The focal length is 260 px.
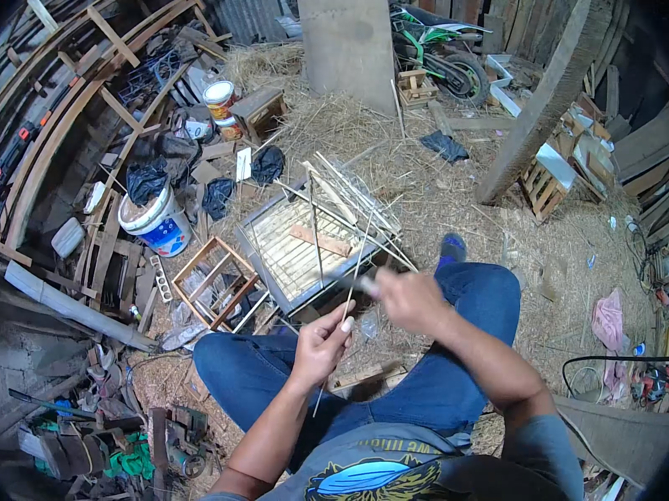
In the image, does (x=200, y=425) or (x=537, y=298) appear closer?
(x=200, y=425)

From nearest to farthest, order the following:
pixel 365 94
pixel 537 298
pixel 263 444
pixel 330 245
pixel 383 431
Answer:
1. pixel 263 444
2. pixel 383 431
3. pixel 330 245
4. pixel 537 298
5. pixel 365 94

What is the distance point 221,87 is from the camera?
1144 millimetres

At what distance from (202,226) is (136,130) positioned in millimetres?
685

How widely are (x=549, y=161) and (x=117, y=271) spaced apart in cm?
215.8

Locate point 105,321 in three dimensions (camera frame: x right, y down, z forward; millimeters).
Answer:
(-1018, 312, 773)

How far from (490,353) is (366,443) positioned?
0.24 m

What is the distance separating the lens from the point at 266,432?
327 mm

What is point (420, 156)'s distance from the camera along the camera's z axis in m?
1.18

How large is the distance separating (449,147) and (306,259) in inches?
38.08

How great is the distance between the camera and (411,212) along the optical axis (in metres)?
1.10

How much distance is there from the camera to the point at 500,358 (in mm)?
299

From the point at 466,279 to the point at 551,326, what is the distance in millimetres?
675

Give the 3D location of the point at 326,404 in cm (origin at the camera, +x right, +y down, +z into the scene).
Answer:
(-1.4, 33.4, 49.0)

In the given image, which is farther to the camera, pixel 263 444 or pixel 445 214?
pixel 445 214

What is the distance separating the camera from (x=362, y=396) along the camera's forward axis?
61.8cm

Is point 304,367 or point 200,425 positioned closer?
point 304,367

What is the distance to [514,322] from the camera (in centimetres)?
40.9

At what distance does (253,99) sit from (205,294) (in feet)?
3.33

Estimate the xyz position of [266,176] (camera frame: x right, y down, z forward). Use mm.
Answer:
(-341, -376, 1235)

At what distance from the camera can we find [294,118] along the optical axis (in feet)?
4.23

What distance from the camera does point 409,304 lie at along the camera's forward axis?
362mm

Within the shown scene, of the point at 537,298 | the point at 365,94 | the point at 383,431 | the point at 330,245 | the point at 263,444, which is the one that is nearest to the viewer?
the point at 263,444
